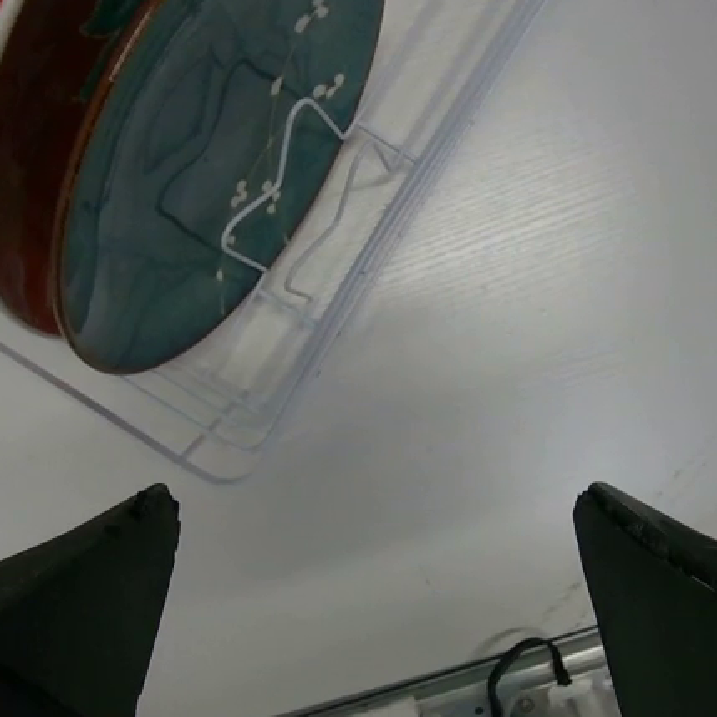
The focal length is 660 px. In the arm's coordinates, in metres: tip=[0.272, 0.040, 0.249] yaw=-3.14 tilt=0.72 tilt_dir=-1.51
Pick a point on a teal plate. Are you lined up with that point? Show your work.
Teal plate: pixel (171, 281)
Where the gripper would land if lowered straight down: (397, 380)
Error right in the image ~ -0.101 m
Error up in the image ~ 0.056 m
Image right, in the arm's axes = (cos(yaw), sin(yaw)) = (cos(-3.14), sin(-3.14)) = (-1.000, -0.002)
Image up, in the arm's axes = (-sin(yaw), cos(yaw)) = (0.002, -1.000)
Move = error right * image right + error up * image up = -0.101 * (-1.000, -0.002) + 0.056 * (0.002, -1.000) = (0.101, -0.056) m
New position = tip + move = (0.272, 0.040) + (0.101, -0.056) = (0.373, -0.016) m
Distance to move = sqrt(0.101**2 + (-0.056)**2) = 0.115 m
Lined up (within 0.02 m)? 0.115 >= 0.02, so no
